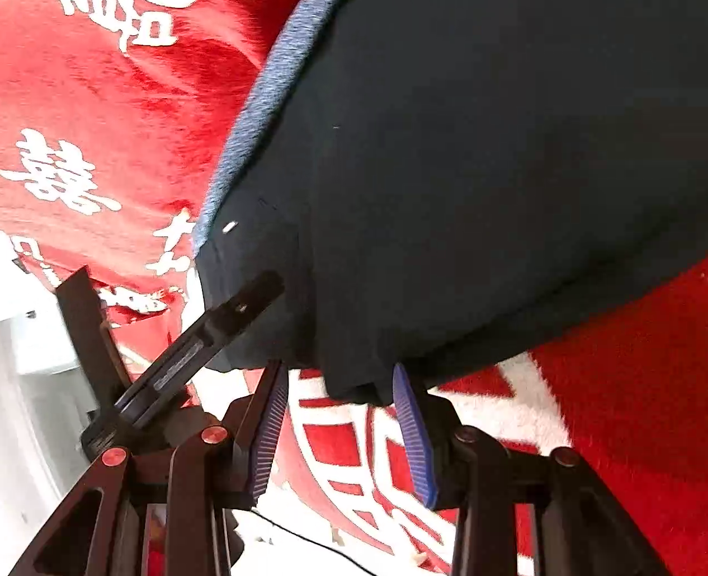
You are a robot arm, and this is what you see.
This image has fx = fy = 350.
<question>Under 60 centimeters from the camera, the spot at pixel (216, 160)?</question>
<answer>Yes.</answer>
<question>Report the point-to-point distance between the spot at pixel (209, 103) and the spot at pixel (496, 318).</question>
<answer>~33.2 centimeters.</answer>
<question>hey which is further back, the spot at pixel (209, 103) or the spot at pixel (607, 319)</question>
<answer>The spot at pixel (209, 103).</answer>
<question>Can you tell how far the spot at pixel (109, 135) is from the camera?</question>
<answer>~30.8 centimeters.</answer>
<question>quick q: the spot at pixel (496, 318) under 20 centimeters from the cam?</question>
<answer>Yes.</answer>
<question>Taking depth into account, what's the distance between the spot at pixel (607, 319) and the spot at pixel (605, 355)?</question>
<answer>~1.1 centimeters.</answer>
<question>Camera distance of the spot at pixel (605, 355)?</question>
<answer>~8.4 centimeters.</answer>
